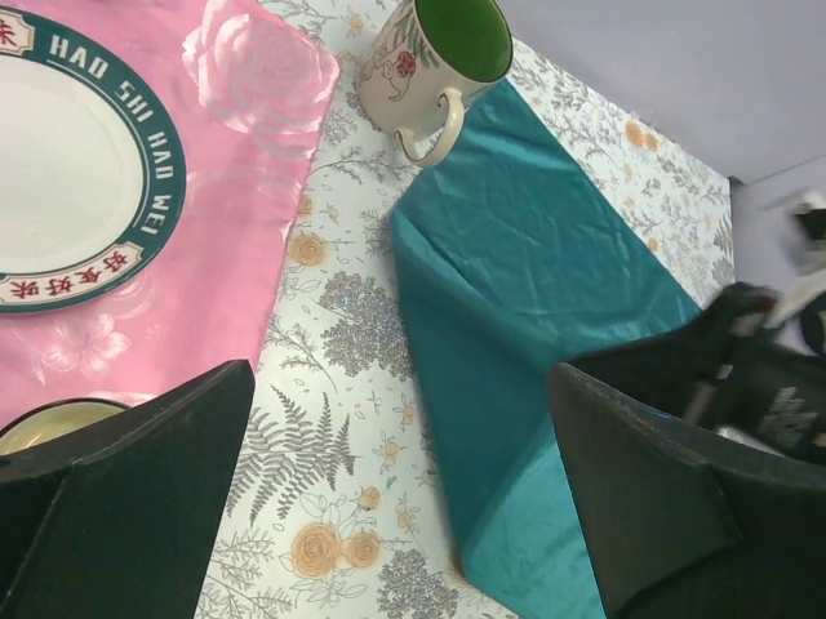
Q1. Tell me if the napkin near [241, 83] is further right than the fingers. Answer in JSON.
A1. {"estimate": false}

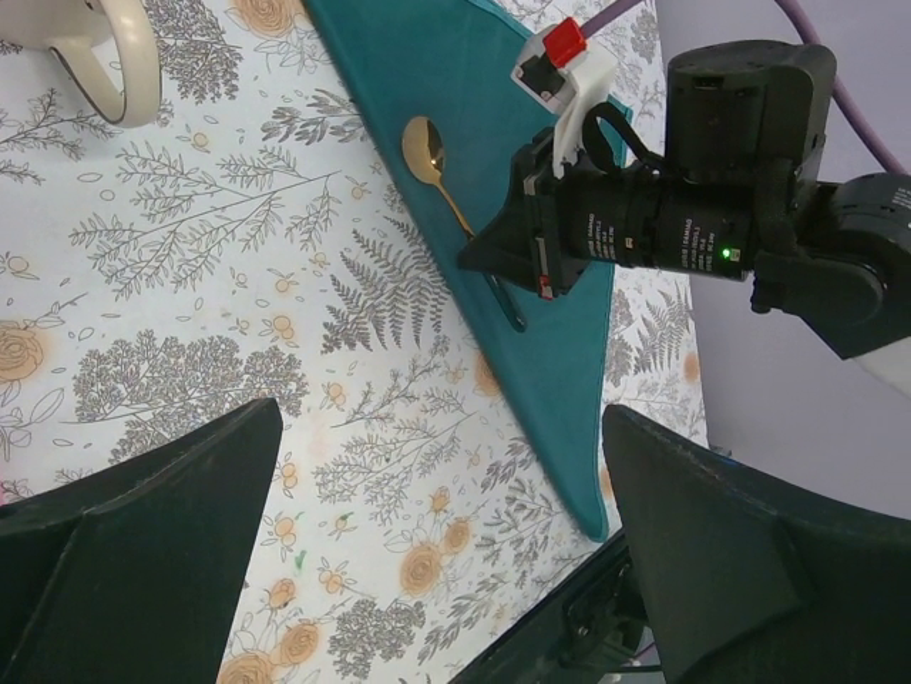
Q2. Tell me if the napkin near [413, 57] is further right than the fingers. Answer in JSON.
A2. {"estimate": false}

